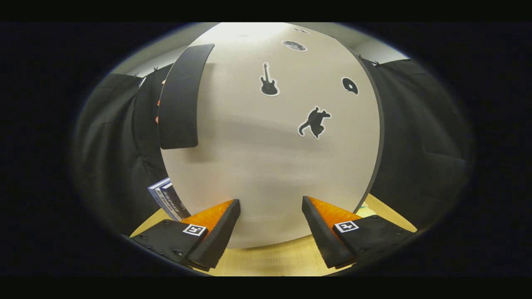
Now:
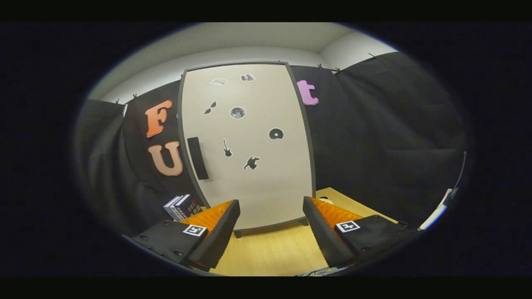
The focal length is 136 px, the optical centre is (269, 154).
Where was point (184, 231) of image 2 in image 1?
on the gripper
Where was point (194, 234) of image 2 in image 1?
on the gripper
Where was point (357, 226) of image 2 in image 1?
on the gripper
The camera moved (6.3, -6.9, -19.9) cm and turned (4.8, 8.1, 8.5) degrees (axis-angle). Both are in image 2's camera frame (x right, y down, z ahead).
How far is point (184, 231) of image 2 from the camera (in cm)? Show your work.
Match in image 1: it moves with the camera, so can't triangulate
Depth by eye: about 6.6 cm
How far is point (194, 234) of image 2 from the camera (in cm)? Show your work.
Match in image 1: it moves with the camera, so can't triangulate
Depth by eye: about 6.5 cm
